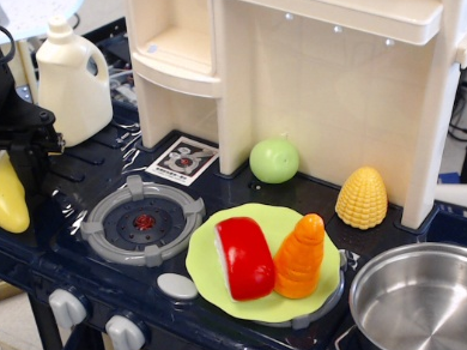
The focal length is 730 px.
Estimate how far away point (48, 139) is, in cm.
48.6
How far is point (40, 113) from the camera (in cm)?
47.8
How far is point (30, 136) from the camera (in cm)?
48.6
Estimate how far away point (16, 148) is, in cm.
48.3
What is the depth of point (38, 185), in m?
0.515
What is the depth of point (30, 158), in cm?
49.0
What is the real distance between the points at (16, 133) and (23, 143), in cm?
0.8
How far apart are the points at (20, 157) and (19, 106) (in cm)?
3.4
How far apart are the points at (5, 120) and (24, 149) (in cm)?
2.1
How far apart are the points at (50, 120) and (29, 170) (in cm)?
4.4
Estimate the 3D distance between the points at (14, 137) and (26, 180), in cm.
3.2
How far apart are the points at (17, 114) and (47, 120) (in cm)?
2.2
